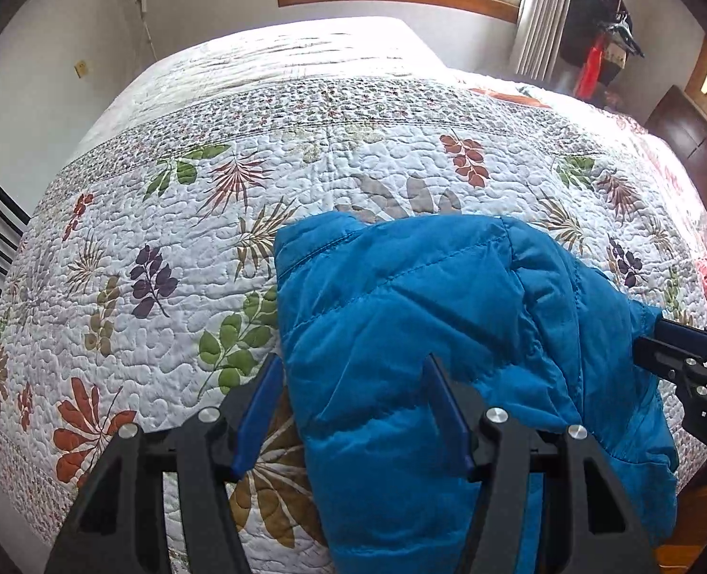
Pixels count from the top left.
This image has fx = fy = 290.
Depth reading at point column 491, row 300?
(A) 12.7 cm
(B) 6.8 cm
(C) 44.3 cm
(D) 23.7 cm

(A) 12.7 cm

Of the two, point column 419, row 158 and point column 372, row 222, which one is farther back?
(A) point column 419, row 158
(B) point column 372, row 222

(A) point column 419, row 158

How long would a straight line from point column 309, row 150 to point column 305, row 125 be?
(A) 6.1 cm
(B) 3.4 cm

(A) 6.1 cm

